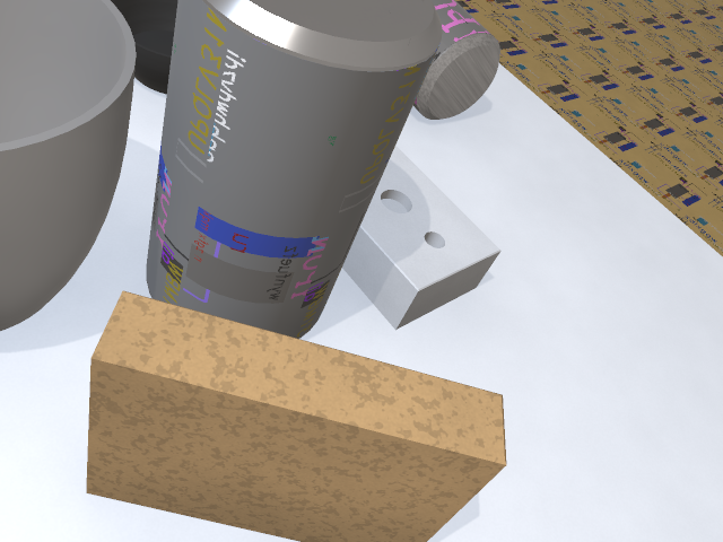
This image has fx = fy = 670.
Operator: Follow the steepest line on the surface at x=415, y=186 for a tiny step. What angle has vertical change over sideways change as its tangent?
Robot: Roughly 0°
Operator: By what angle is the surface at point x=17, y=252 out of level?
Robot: Roughly 85°
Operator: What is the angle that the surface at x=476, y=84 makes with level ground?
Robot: Roughly 90°
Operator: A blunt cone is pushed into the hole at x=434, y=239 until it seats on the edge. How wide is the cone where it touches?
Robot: Roughly 0.9 cm
